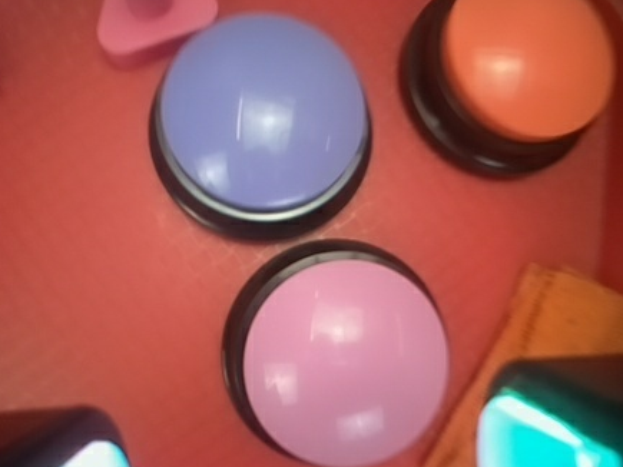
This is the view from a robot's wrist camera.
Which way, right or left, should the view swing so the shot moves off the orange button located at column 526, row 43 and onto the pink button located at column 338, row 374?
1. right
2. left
2
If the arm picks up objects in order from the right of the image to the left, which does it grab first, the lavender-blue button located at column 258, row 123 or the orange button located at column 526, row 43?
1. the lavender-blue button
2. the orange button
2
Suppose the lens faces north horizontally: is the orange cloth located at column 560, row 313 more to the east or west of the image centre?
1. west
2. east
2
